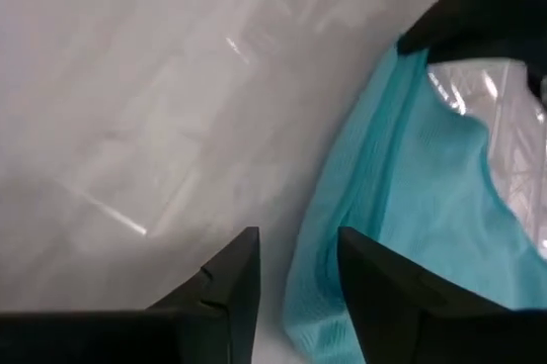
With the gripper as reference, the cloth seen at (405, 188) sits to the right.
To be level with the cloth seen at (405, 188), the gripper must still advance 9 cm.
